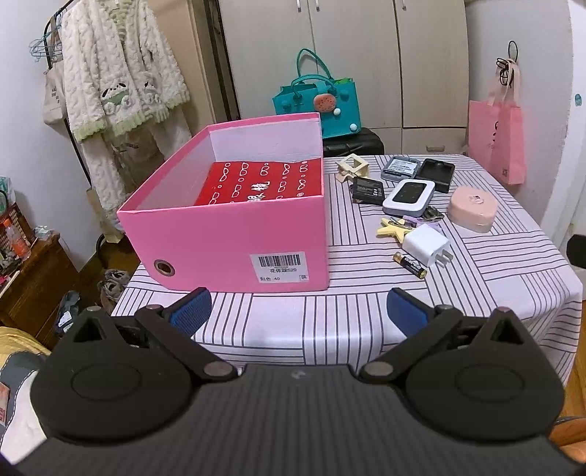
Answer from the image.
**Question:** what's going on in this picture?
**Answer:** a gripper's two dark jaws are in front of a table with a striped cloth, which holds a big open box and a bunch of small items, with cabinets, bags and hanging clothes around it.

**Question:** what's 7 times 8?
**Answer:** 7 times 8 is 56.

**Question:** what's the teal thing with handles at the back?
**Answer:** a handbag

**Question:** Who is nearer to the camera, point <73, 256> or the pink box near <234, 234>? Tell me briefly.
**Answer:** The pink box near <234, 234> is closest.

